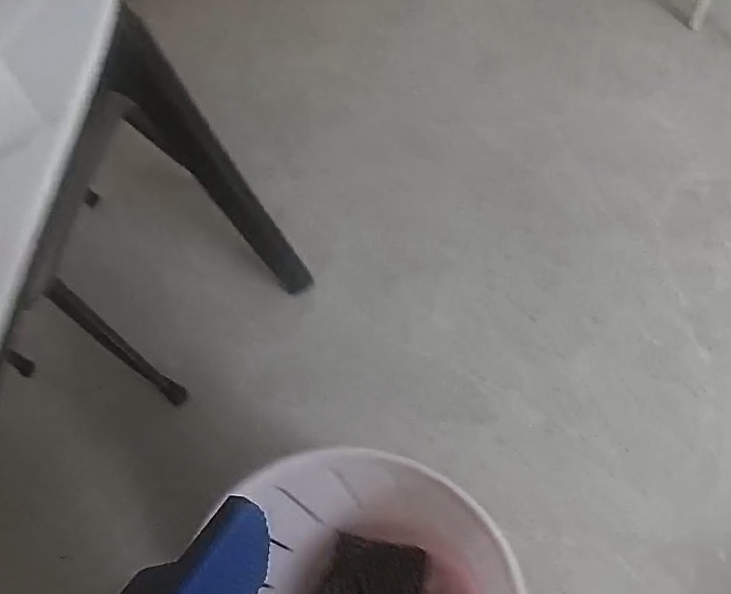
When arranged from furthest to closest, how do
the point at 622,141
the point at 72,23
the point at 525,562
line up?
the point at 622,141
the point at 525,562
the point at 72,23

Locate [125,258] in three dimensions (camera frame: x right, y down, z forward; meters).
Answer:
(-0.528, -0.087, 1.324)

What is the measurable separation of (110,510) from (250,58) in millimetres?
1127

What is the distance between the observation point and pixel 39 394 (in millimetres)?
1209

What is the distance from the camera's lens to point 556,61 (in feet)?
4.467

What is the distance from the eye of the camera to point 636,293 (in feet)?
3.399

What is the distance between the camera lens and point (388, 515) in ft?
1.976

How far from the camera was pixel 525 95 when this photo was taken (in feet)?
4.332

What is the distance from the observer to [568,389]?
981mm

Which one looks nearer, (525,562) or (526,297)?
(525,562)

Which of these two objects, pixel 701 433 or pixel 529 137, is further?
pixel 529 137

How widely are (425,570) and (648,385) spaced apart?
1.856 feet

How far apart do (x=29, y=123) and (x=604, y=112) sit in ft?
3.880

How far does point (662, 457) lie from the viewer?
35.02 inches

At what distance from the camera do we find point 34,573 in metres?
1.025

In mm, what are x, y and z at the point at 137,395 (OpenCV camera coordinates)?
(-441, 177, 1152)

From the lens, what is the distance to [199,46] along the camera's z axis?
1.665m

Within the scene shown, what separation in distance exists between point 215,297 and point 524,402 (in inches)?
24.22

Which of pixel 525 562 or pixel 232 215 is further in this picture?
pixel 232 215

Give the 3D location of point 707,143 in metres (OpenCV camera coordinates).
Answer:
(0.697, -0.336, 1.171)

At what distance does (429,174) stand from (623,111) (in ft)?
1.458

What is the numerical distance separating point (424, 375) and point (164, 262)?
1.999 feet

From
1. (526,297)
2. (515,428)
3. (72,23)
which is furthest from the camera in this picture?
(526,297)
